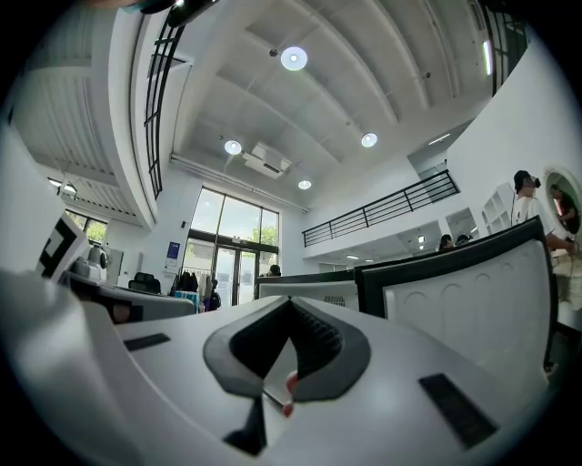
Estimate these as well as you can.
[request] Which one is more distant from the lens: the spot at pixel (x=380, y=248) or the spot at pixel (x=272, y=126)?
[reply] The spot at pixel (x=380, y=248)
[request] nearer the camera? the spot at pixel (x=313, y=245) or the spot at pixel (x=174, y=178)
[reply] The spot at pixel (x=174, y=178)
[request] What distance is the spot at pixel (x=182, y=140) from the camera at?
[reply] Around 3.20 m
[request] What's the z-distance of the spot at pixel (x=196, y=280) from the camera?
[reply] Around 3.11 m
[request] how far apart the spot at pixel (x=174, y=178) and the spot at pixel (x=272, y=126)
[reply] Around 3.54 m
